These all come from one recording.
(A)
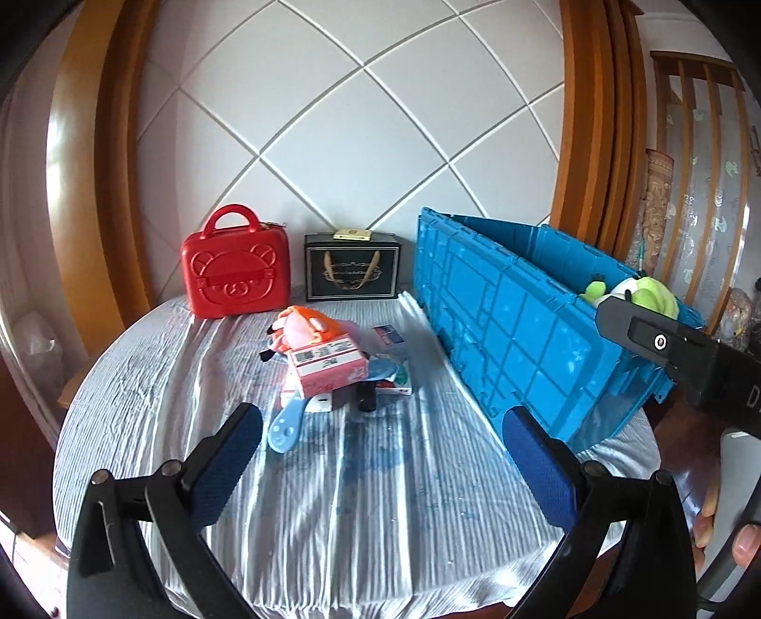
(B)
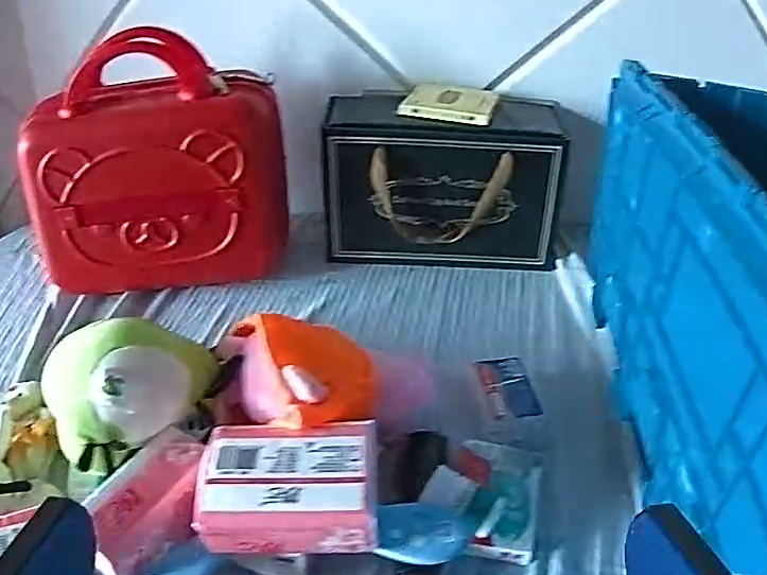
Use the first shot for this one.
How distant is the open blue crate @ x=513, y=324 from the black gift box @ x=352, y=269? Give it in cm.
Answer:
56.8 centimetres
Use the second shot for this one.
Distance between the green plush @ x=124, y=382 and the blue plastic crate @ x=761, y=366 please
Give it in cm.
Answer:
39.6 centimetres
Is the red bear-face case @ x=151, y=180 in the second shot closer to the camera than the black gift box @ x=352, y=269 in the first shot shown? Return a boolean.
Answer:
true
